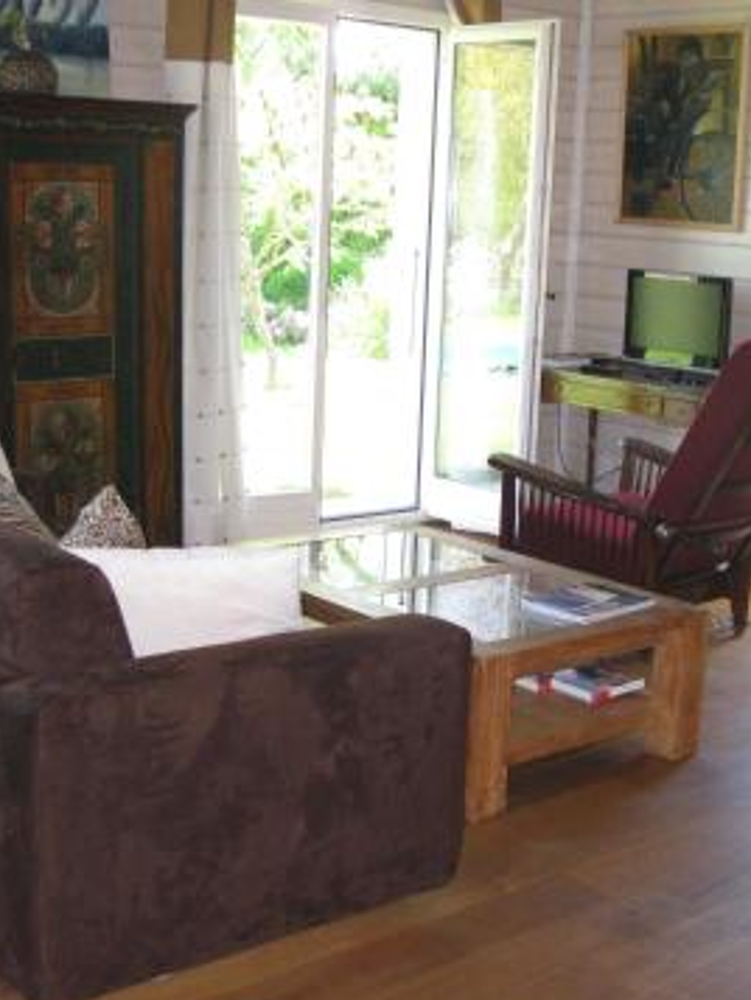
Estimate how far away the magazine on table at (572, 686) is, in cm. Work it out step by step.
Opposite edges: (515, 686), (644, 686)
True size ≈ 35.0 cm
Apparent size = 644 - 515 = 129 px
Focal length ≈ 1580 px
Depth = focal length × true size / apparent size = 1580 × 35.0 / 129 = 428.7 cm
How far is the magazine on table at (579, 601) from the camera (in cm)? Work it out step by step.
Opposite edges: (521, 603), (653, 603)
True size ≈ 35.2 cm
Apparent size = 653 - 521 = 132 px
Depth = focal length × true size / apparent size = 1580 × 35.2 / 132 = 421.3 cm
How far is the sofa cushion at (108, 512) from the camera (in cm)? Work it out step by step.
Opposite edges: (60, 539), (146, 539)
True size ≈ 18.3 cm
Apparent size = 146 - 60 = 86 px
Depth = focal length × true size / apparent size = 1580 × 18.3 / 86 = 336.2 cm
